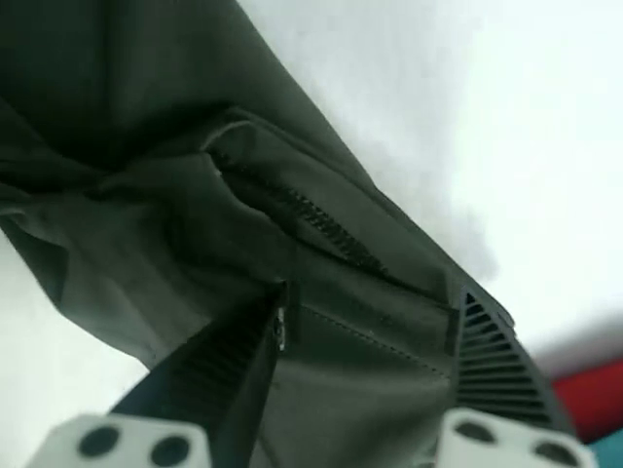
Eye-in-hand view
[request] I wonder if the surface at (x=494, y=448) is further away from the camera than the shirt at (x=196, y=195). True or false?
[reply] False.
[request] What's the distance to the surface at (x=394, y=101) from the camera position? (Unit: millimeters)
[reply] 128mm.
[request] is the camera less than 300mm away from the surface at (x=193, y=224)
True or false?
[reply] True.
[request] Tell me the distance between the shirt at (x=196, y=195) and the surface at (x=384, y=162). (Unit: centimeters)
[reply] 5.8cm.
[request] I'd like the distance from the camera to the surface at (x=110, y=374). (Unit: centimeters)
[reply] 16.4cm.
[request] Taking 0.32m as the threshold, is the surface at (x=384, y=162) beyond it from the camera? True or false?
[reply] False.
